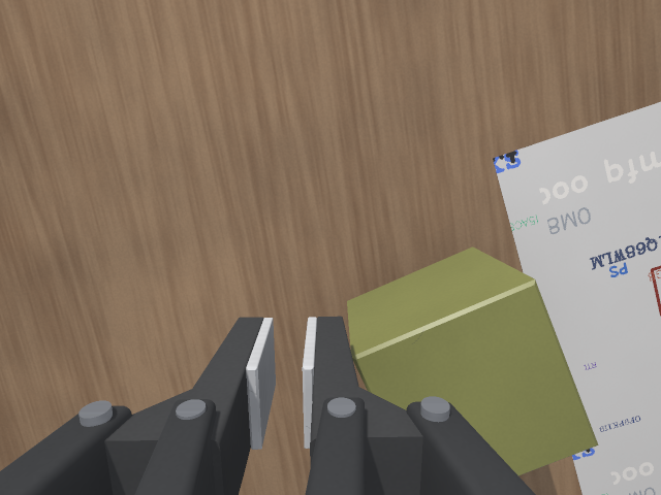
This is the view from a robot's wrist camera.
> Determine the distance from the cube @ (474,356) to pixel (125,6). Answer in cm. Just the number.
15.7
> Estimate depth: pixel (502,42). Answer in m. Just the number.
0.141
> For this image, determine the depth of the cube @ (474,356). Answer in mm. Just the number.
107
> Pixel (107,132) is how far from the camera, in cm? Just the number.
14.8
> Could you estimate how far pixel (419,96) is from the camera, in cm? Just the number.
14.5
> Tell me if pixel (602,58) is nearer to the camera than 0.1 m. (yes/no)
No
